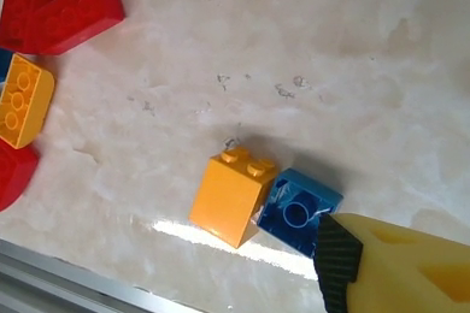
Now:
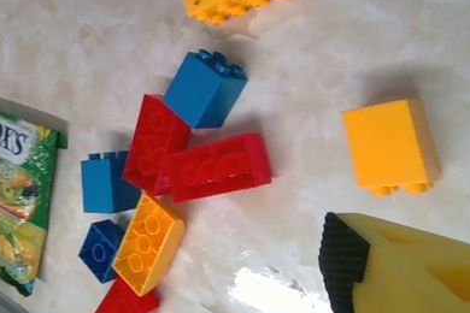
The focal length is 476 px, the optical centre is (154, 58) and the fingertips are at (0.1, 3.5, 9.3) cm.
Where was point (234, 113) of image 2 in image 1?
out of view
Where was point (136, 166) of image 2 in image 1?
[7, 32]
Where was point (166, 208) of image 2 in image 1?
[36, 64]
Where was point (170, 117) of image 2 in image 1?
out of view
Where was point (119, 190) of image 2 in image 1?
out of view
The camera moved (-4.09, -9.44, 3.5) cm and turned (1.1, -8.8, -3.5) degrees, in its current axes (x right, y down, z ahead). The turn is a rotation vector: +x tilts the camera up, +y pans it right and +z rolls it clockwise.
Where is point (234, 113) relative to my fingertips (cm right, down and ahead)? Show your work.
Match in image 1: out of view, so can't triangulate
Depth ≈ 31.2 cm
Right of the camera = (x − centre x) × depth / focal length = (234 − 154) × 31.2 / 476 = 5.2 cm
Down from the camera = (y − centre y) × depth / focal length = (113 − 58) × 31.2 / 476 = 3.6 cm
Offset = (right, down, depth) − fingertips = (5.2, 3.6, 31.2) − (0.1, 3.5, 9.3) = (5.1, 0.1, 21.9) cm
Between the fingers? no
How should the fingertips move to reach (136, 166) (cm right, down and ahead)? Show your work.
Match in image 1: (7, 32)
Lens distortion: small
Corrected for the turn = (7, 32) rotated by (-1.1, 8.8, 3.5) degrees = (86, 35)
Parallax in y = 35 − 166 = -131 px
Pixels from centre = 35 − 58 = -23 px
Depth = (focal length × move down − pixels from centre × move ahead) / parallax = (476 × (-9.44) − (-23) × 3.5) / (-131) = (-4493.44 − (-80.5)) / (-131) = -4412.94 / (-131) = 33.7 cm
Right of the camera = (x − centre x) × depth / focal length = (136 − 154) × 33.7 / 476 = -1.3 cm
Down from the camera = (y − centre y) × depth / focal length = (166 − 58) × 33.7 / 476 = 7.6 cm
Offset = (right, down, depth) − fingertips = (-1.3, 7.6, 33.7) − (0.1, 3.5, 9.3) = (-1.4, 4.1, 24.4) cm
Between the fingers? no
